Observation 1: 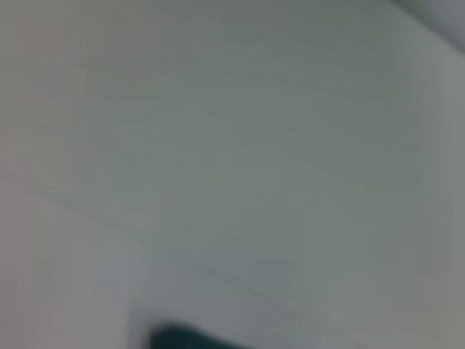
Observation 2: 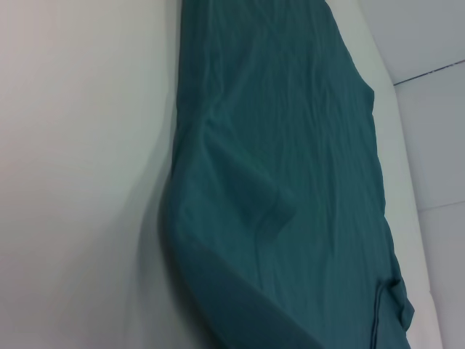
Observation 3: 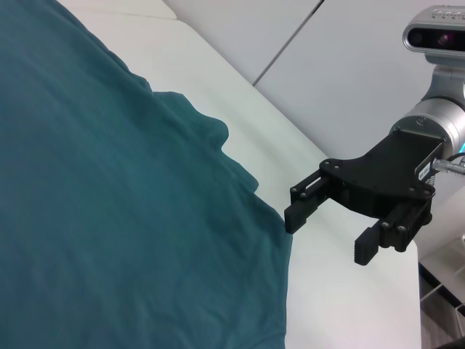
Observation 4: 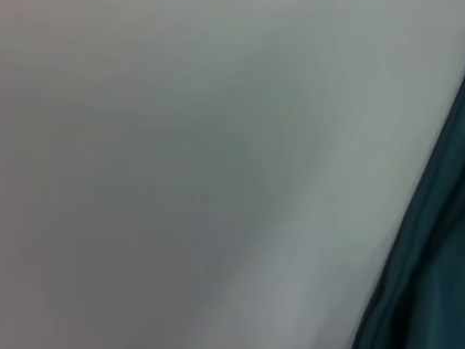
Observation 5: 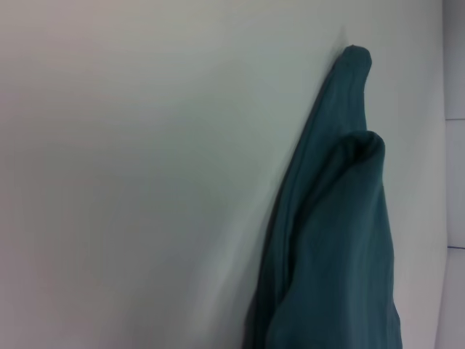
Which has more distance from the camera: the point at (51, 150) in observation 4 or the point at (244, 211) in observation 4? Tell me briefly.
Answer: The point at (244, 211) in observation 4, I'd say.
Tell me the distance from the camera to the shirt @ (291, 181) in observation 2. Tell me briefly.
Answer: Around 38.1 centimetres.
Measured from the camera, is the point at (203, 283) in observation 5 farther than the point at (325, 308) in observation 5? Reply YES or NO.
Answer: NO
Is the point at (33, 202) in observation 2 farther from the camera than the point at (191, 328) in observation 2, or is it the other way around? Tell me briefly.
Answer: The point at (191, 328) in observation 2 is more distant.
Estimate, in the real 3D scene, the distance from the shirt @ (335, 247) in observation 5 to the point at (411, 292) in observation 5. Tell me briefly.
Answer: Roughly 42.8 centimetres in a straight line.
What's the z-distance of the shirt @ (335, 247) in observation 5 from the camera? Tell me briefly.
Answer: Estimated at 21.4 centimetres.
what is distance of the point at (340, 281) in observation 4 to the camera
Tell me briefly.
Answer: The point at (340, 281) in observation 4 sits about 18.6 centimetres away.
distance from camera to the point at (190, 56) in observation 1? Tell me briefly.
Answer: The point at (190, 56) in observation 1 sits about 45.7 centimetres away.
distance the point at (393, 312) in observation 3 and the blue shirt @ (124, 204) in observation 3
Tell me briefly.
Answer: Straight line: 35.7 centimetres.
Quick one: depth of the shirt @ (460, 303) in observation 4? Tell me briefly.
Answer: Looks like 23.6 centimetres.
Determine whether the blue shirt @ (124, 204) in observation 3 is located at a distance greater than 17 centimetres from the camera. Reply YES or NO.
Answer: YES
